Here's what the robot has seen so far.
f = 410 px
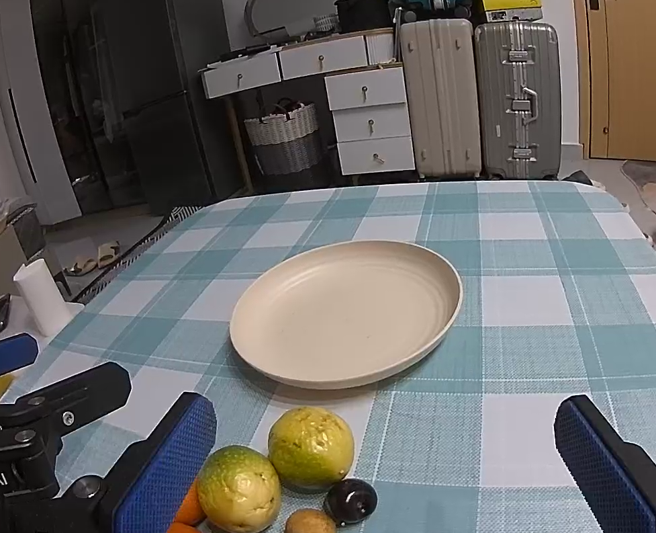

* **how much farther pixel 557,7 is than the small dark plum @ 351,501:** 1.50 meters
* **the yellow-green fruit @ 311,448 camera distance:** 0.23 meters
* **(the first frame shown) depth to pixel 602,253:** 0.40 meters
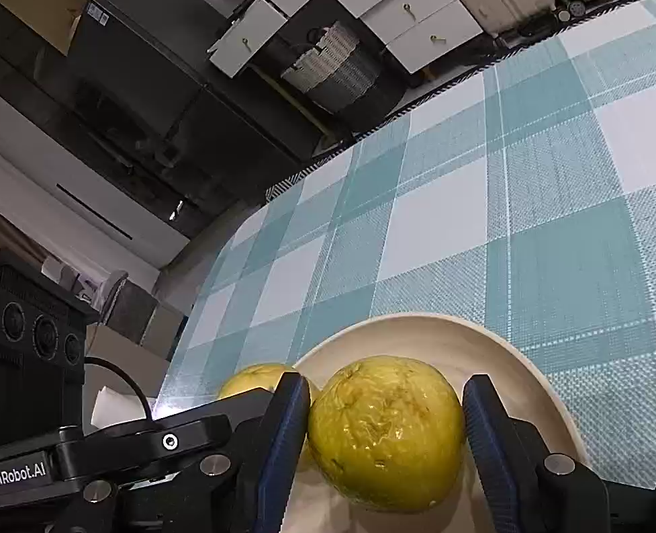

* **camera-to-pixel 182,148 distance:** 2.51 meters
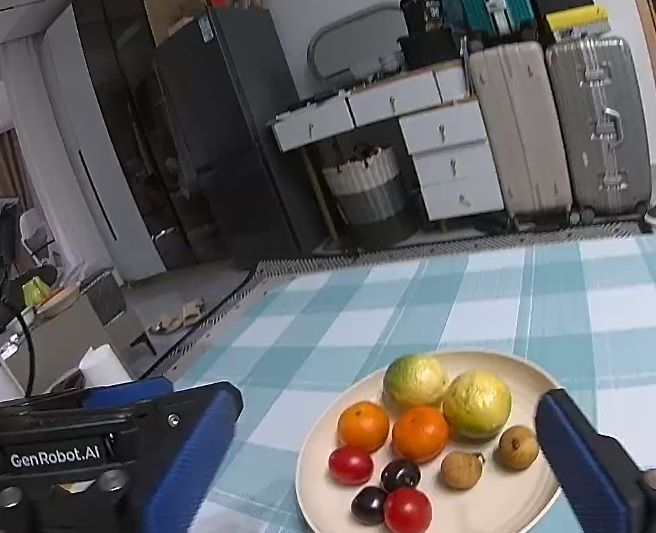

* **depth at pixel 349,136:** 2.26 meters
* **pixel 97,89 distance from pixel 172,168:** 1.13 meters
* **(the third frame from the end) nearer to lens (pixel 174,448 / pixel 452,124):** Pixel 174,448
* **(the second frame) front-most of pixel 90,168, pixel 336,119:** Pixel 336,119
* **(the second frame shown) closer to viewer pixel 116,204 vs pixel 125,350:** Pixel 125,350
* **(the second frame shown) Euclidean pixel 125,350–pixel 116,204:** 2.32 meters
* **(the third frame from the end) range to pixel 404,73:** 1.69 meters
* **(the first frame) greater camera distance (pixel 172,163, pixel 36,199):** Pixel 36,199
